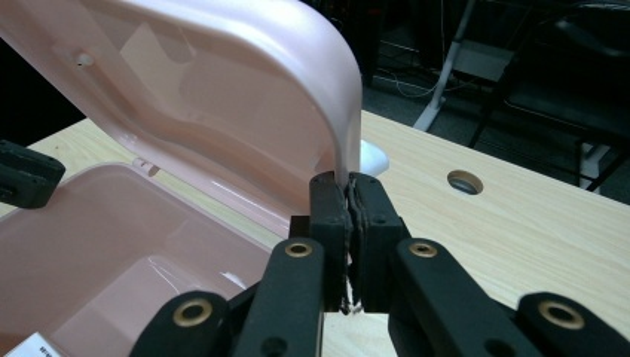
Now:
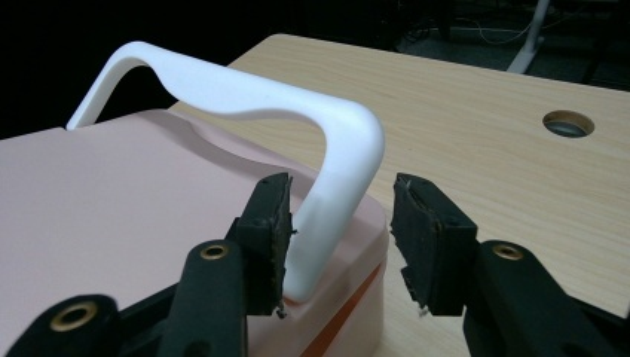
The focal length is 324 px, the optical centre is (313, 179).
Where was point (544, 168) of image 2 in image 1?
[447, 219]
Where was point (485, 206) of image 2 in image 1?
hidden
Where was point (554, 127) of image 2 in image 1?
[455, 183]
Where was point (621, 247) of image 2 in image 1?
[499, 290]
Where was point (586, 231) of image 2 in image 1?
[476, 276]
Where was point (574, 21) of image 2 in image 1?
[467, 89]
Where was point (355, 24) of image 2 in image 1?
hidden
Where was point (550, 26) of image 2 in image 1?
[450, 89]
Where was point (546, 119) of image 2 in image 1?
[449, 176]
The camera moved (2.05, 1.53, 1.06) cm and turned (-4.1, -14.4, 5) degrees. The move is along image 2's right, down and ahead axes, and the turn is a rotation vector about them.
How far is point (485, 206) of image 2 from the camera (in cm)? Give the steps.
Same point in image 1: hidden, so can't triangulate
Depth: about 32.2 cm
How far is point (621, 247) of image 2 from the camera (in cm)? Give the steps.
Same point in image 1: (499, 290)
Lens distortion: small
Without the rotation = (499, 290) rotated by (4.1, 14.4, -5) degrees = (633, 262)
Disparity in y = 262 - 247 = 15 px
Pixels from centre = 262 - 179 = 83 px
Depth = (focal length * move down - pixels from centre * move ahead) / disparity = (324 * 1.53 - 83 * 1.06) / 15 = (495.72 - 87.98) / 15 = 407.74 / 15 = 27.2 cm
